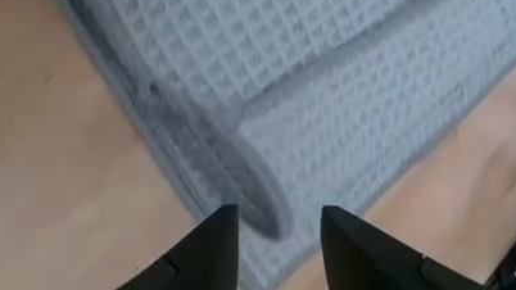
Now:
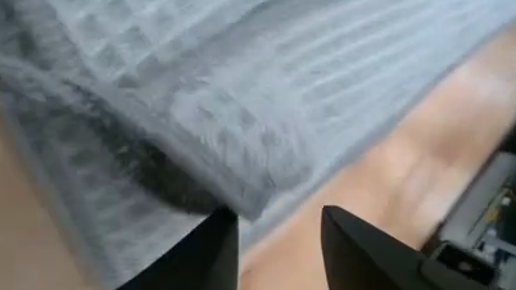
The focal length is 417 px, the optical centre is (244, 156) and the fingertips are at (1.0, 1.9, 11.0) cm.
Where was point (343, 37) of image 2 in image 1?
[384, 69]
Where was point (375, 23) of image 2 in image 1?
[416, 50]
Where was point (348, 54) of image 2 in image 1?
[391, 80]
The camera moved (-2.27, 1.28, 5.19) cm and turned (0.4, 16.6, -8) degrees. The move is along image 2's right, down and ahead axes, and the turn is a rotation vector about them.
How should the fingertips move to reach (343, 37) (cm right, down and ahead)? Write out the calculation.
Same point in image 1: (384, 69)
Lens distortion: small
With the camera's turn undone = (384, 69) rotated by (-0.4, -16.6, 8) degrees = (268, 88)
Shift in x = 268 - 343 = -75 px
Pixels from centre = 268 - 244 = 24 px
Depth = (focal length × move right - pixels from centre × move ahead) / shift = (417 × (-2.27) - 24 × 5.19) / (-75) = (-946.59 - 124.56) / (-75) = -1071.15 / (-75) = 14.3 cm
Right of the camera = (x - centre x) × depth / focal length = (343 - 244) × 14.3 / 417 = 3.4 cm
Down from the camera = (y - centre y) × depth / focal length = (37 - 156) × 14.3 / 417 = -4.1 cm
From the fingertips = (right, down, depth) - fingertips = (3.4, -4.1, 14.3) - (1.0, 1.9, 11.0) = (2.4, -6.0, 3.3) cm
Between the fingers? no
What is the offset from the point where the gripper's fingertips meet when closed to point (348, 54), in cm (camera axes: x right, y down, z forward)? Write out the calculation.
Same point in image 1: (391, 80)
Lens distortion: small
With the camera's turn undone = (391, 80) rotated by (-0.4, -16.6, 8) degrees = (273, 99)
Shift in x = 273 - 348 = -75 px
Pixels from centre = 273 - 244 = 29 px
Depth = (focal length × move right - pixels from centre × move ahead) / shift = (417 × (-2.27) - 29 × 5.19) / (-75) = (-946.59 - 150.51) / (-75) = -1097.1 / (-75) = 14.6 cm
Right of the camera = (x - centre x) × depth / focal length = (348 - 244) × 14.6 / 417 = 3.6 cm
Down from the camera = (y - centre y) × depth / focal length = (54 - 156) × 14.6 / 417 = -3.6 cm
From the fingertips = (right, down, depth) - fingertips = (3.6, -3.6, 14.6) - (1.0, 1.9, 11.0) = (2.6, -5.5, 3.6) cm
Between the fingers? no
